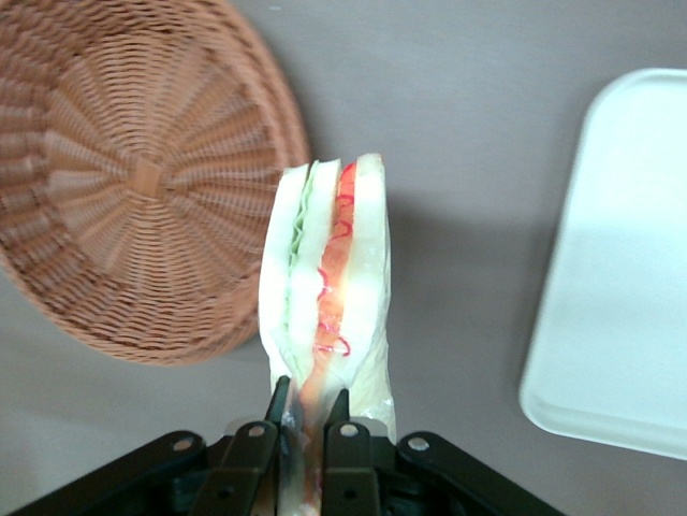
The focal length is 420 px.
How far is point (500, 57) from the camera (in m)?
0.277
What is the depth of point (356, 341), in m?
0.163
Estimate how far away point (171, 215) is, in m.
0.348
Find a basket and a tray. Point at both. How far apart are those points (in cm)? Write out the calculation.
Basket: pixel (151, 128), depth ≈ 32.9 cm
Tray: pixel (604, 381), depth ≈ 31.6 cm
Gap across the image ≈ 40.3 cm
Depth gap = 32.9 − 31.6 = 1.3 cm
Distance = √(gap across the image² + depth gap²) = √(40.3² + 1.3²) = 40.3 cm
